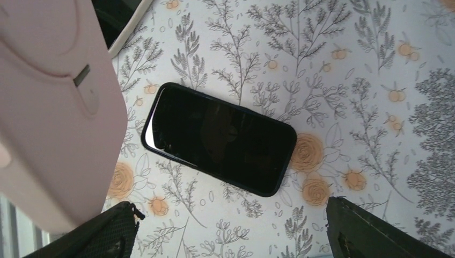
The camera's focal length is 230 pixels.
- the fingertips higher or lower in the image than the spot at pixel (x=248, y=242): higher
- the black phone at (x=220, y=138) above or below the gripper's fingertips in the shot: above
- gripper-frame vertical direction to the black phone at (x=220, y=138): down
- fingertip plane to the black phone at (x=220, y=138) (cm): 13.6
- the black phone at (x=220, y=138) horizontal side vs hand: left
